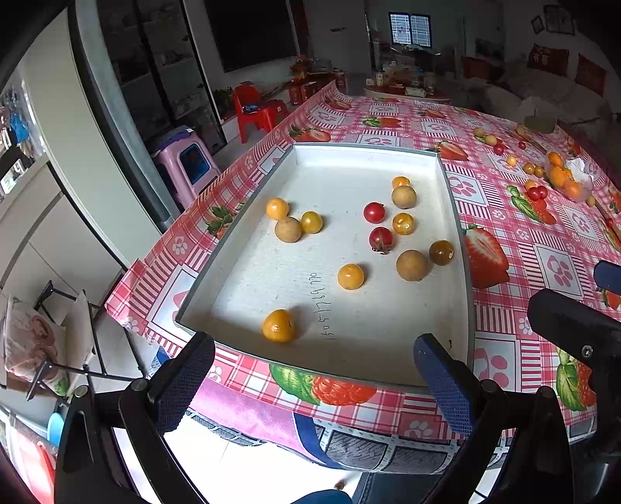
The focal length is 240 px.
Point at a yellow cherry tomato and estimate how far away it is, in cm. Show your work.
Position in the image: (276, 328)
Opposite edges: (278, 309), (278, 342)
Apparent size = 342 − 309 = 33 px
Actual size ≈ 2.3 cm
Distance from the camera = focal length × actual size / apparent size = 240 × 2.3 / 33 = 16.7 cm
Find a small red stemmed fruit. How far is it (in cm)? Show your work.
Position in the image: (380, 239)
Opposite edges: (381, 226), (381, 253)
Apparent size = 253 − 226 = 27 px
Actual size ≈ 2.4 cm
Distance from the camera = focal length × actual size / apparent size = 240 × 2.4 / 27 = 21.3 cm
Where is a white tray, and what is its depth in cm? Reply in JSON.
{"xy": [253, 275], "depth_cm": 21.7}
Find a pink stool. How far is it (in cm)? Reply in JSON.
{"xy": [182, 156], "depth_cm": 112.2}
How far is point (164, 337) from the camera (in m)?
0.181
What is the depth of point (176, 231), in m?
0.203
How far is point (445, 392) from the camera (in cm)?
6.9
